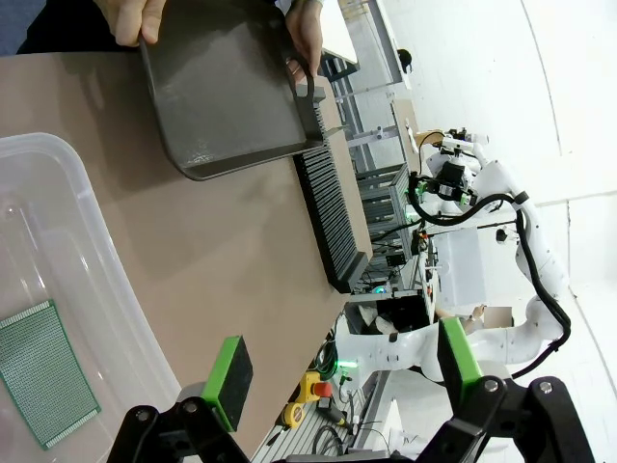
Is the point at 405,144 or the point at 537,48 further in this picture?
the point at 537,48

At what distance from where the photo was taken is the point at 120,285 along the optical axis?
226 millimetres

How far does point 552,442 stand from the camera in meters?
0.061

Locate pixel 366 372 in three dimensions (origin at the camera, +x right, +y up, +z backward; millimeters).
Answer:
(182, -425, -1027)

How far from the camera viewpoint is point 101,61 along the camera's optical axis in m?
0.319

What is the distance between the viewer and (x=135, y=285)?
348 mm

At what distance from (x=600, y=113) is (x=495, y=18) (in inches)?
67.62

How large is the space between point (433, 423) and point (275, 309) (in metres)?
2.842

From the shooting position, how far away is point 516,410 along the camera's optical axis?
7.9cm

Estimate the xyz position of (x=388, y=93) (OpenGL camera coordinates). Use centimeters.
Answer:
(92.8, 166.0, -374.1)

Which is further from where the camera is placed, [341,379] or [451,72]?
[451,72]

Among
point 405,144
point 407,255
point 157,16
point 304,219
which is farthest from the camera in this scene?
point 407,255

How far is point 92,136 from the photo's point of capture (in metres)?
0.312

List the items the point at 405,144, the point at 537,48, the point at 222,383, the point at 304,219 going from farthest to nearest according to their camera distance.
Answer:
the point at 537,48, the point at 405,144, the point at 304,219, the point at 222,383

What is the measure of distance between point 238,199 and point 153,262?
0.203m

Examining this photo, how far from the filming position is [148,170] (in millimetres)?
384

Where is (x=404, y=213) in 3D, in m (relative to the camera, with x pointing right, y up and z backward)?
(0.722, 0.174, -2.567)

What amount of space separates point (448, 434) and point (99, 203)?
36.2 cm

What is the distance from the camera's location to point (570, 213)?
356.9 centimetres

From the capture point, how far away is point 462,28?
10.713ft

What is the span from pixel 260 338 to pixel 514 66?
4.227 metres

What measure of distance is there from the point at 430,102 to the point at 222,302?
13.233 ft

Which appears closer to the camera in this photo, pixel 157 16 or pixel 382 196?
pixel 157 16
